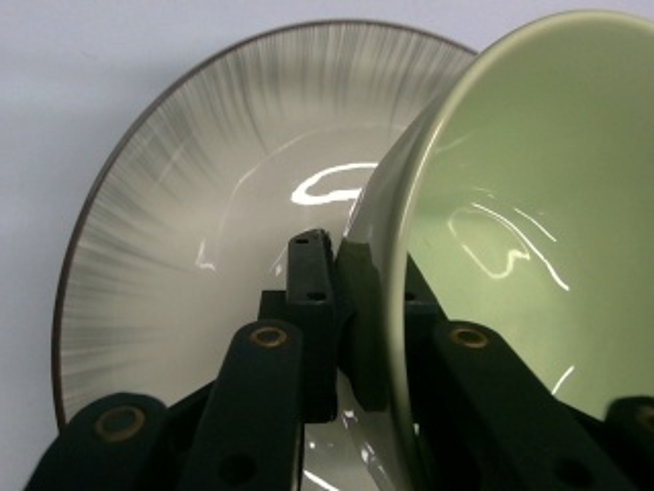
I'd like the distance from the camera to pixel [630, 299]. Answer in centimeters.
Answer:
Relative to the camera, pixel [630, 299] sits at a depth of 12.6 cm.
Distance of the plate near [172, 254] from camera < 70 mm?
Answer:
no
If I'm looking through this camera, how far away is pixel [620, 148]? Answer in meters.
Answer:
The distance from the camera to pixel [620, 148] is 0.106 m.
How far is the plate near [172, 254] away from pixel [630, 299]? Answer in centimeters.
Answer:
Pixel [630, 299] lies at a distance from the plate near [172, 254] of about 12.7 cm.
